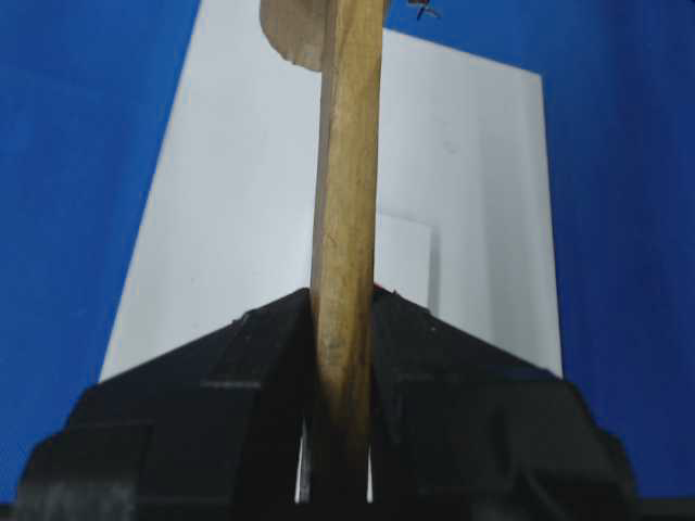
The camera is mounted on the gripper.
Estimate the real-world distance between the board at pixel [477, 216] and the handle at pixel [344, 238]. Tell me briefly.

distance from the board at pixel [477, 216] to the handle at pixel [344, 238] is roughly 28.2 cm

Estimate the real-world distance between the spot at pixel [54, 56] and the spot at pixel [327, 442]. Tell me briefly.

distance from the spot at pixel [54, 56] to the spot at pixel [327, 442] is roughly 31.3 cm

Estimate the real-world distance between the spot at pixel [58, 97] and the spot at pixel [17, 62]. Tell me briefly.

distance from the spot at pixel [58, 97] to the spot at pixel [17, 62] is roughly 2.8 cm

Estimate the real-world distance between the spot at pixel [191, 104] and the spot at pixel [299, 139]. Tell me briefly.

distance from the spot at pixel [191, 104] to the spot at pixel [299, 139] is roughly 6.0 cm

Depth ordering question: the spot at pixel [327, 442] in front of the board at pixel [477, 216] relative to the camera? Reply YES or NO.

YES.

